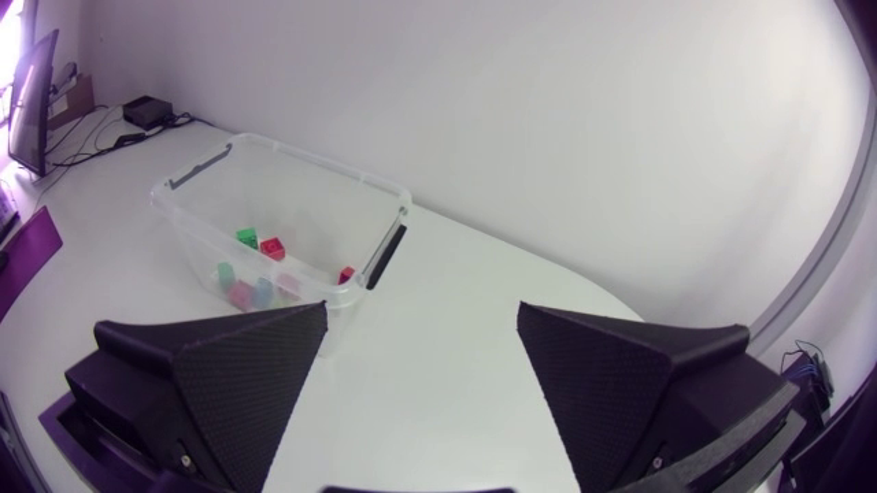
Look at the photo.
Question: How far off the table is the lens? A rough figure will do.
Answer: The lens's height over the table is 15in.

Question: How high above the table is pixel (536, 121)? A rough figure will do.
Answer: Relative to the table, the height of pixel (536, 121) is 10in.

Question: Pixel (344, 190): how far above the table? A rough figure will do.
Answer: Measured up from the table, pixel (344, 190) is at 6in.

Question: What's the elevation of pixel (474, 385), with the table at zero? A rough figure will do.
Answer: Pixel (474, 385) is 0in above the table.

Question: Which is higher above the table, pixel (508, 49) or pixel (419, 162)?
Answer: Of pixel (508, 49) and pixel (419, 162), pixel (508, 49) is higher.

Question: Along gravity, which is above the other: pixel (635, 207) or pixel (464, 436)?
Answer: Of pixel (635, 207) and pixel (464, 436), pixel (635, 207) is higher.

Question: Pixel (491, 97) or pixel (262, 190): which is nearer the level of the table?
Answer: The one that's lower is pixel (262, 190).

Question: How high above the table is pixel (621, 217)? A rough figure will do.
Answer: Relative to the table, the height of pixel (621, 217) is 6in.

